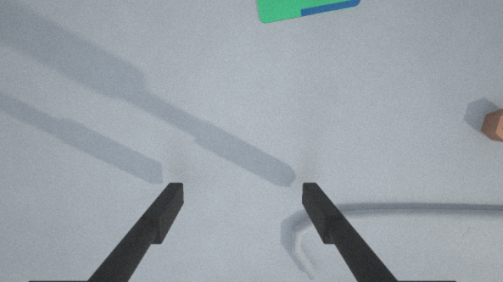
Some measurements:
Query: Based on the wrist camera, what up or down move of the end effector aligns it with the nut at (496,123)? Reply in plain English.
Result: On the wrist cam picture, the nut at (496,123) is away from where the fingers aim, vertically, by 0.040 m up.
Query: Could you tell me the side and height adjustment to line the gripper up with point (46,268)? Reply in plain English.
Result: Aligning the claw with point (46,268) in the gripper's frame takes 0.132 m left and 0.059 m down.
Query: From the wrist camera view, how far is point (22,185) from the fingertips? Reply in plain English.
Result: From the fingertips, the distance to point (22,185) comes to 0.139 m.
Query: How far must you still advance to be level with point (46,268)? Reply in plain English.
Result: The approach-axis offset between the TCP and point (46,268) is 0.013 m.
